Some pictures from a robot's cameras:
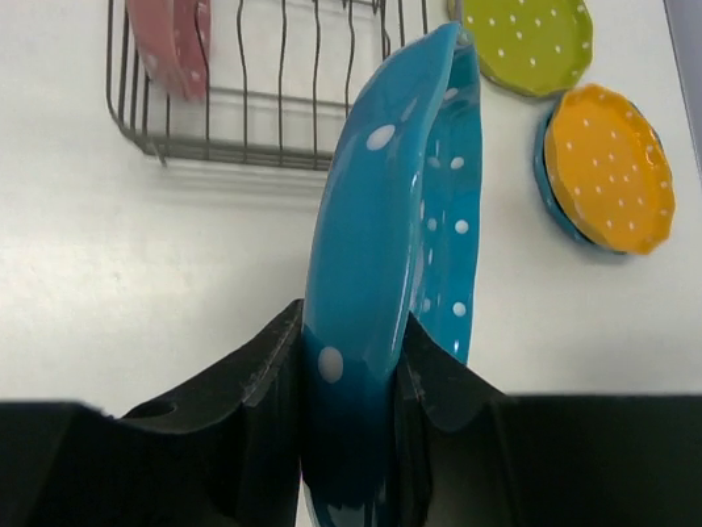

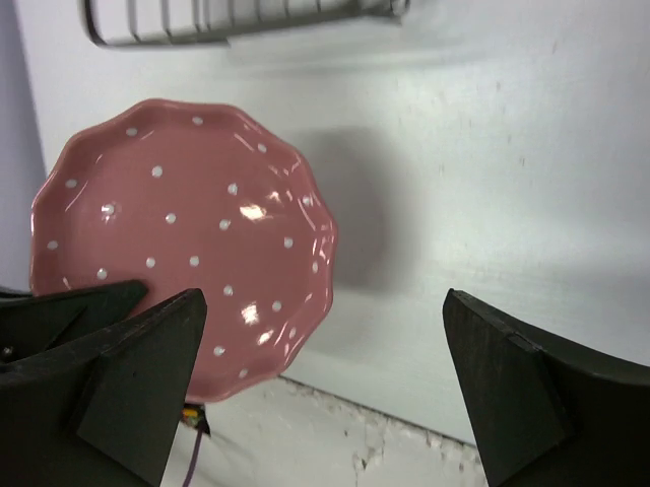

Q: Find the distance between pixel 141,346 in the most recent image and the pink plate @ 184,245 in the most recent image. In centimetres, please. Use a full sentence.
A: Measured in 3D, the distance from pixel 141,346 in the most recent image to the pink plate @ 184,245 in the most recent image is 17.9 centimetres.
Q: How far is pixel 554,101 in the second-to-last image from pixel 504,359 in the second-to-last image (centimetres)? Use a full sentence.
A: The real-world distance between pixel 554,101 in the second-to-last image and pixel 504,359 in the second-to-last image is approximately 30.6 centimetres.
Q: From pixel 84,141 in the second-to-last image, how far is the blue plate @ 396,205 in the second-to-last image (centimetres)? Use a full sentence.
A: The 3D distance between pixel 84,141 in the second-to-last image and the blue plate @ 396,205 in the second-to-last image comes to 37.2 centimetres.
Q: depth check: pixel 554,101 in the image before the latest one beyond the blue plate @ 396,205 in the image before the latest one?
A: Yep.
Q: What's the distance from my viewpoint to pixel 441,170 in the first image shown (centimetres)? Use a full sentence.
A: The distance between the lens and pixel 441,170 in the first image shown is 22.0 centimetres.
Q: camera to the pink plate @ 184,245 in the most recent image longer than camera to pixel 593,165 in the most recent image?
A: Yep.
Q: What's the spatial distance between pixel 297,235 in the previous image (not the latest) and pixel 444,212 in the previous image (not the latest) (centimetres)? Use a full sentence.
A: The estimated distance from pixel 444,212 in the previous image (not the latest) to pixel 297,235 in the previous image (not the latest) is 24.0 centimetres.
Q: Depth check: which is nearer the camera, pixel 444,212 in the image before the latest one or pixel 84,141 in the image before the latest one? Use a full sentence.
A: Of pixel 444,212 in the image before the latest one and pixel 84,141 in the image before the latest one, the shallower in depth is pixel 444,212 in the image before the latest one.
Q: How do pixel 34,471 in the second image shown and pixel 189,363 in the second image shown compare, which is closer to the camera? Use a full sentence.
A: Pixel 34,471 in the second image shown and pixel 189,363 in the second image shown differ in depth, and the closer of them is pixel 34,471 in the second image shown.
